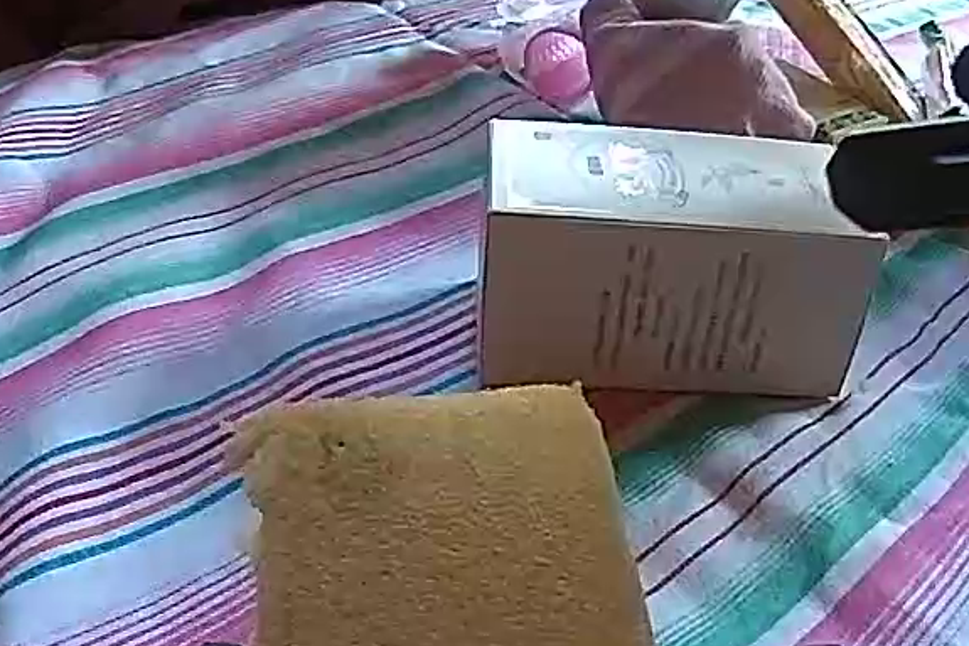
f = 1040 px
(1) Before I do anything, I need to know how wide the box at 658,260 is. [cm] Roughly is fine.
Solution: Approx. 6 centimetres
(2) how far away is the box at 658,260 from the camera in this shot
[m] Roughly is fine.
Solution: Approx. 0.24 metres
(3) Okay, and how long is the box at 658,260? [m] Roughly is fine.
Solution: Approx. 0.09 metres
